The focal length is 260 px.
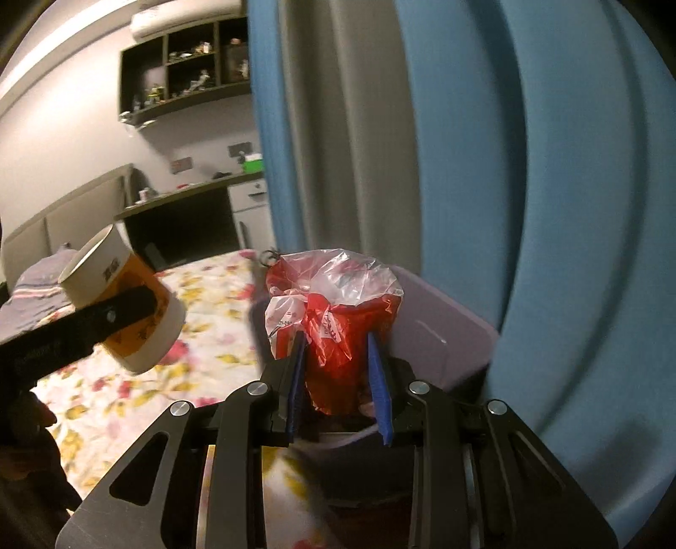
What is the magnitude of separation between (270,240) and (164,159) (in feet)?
3.634

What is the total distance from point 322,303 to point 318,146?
0.332 metres

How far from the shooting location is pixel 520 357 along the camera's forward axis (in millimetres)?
152

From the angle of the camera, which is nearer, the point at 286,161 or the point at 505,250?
the point at 505,250

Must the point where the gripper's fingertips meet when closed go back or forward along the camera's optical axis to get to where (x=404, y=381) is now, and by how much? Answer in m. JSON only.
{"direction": "back", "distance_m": 0.046}

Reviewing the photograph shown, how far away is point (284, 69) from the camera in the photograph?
319mm

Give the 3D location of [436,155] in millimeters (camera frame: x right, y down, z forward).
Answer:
(99, -120, 226)

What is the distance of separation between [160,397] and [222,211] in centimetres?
132.3

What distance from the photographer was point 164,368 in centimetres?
27.1

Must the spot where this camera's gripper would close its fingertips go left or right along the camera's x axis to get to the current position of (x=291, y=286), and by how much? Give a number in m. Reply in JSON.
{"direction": "left", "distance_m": 0.026}

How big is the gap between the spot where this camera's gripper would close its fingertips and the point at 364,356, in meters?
0.018

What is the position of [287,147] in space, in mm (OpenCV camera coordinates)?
(-97, -258, 473)

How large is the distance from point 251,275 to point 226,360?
249mm

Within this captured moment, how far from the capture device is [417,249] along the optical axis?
1.100 ft

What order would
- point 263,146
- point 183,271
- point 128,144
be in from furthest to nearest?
1. point 128,144
2. point 263,146
3. point 183,271

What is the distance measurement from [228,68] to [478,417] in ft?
6.439

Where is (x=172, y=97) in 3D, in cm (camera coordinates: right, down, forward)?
(-106.0, -115.8, 114.4)

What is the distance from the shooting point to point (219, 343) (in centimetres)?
31.6

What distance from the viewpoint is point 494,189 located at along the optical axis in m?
0.179

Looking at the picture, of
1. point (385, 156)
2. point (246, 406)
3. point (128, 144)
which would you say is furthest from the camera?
point (128, 144)

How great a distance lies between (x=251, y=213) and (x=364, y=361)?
53.97 inches

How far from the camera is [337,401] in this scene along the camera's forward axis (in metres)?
0.115

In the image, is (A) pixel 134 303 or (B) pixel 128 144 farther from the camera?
(B) pixel 128 144

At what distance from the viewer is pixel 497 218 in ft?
0.612

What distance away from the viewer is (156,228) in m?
1.434

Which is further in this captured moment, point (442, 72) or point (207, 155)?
point (207, 155)

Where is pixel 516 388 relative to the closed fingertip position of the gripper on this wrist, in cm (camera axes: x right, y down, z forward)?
(14.1, 5.2, 2.7)
